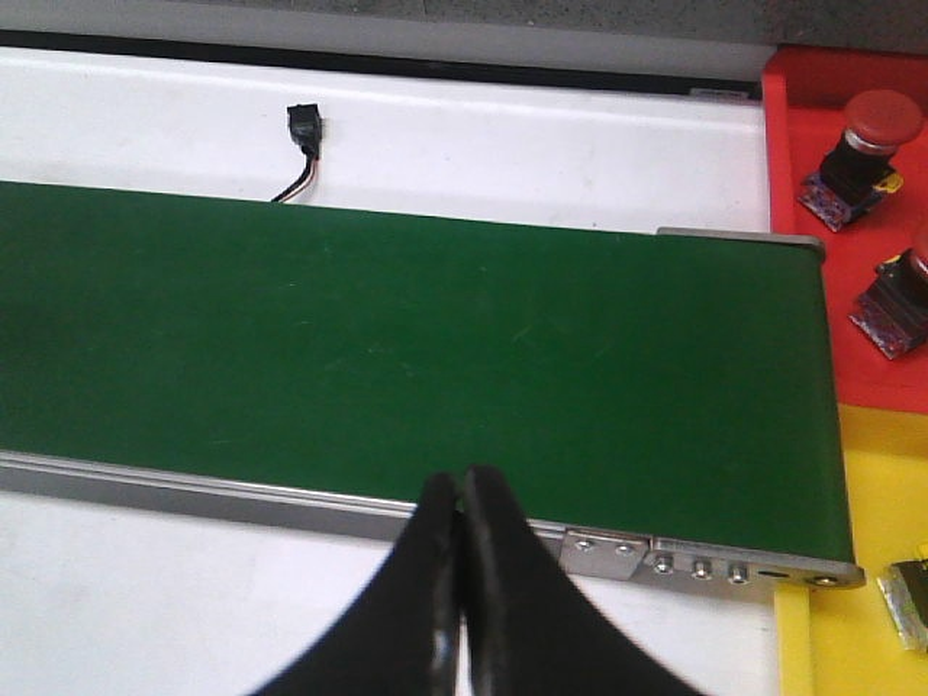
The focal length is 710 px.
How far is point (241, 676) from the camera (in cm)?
32.7
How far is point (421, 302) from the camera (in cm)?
34.0
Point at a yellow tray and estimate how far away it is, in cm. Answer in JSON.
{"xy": [838, 641], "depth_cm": 31.8}
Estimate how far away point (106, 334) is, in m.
0.341
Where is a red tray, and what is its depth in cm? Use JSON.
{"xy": [809, 83], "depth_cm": 45.6}
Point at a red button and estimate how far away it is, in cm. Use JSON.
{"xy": [885, 116], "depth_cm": 36.6}
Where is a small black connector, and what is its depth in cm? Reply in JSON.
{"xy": [305, 123], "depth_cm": 47.8}
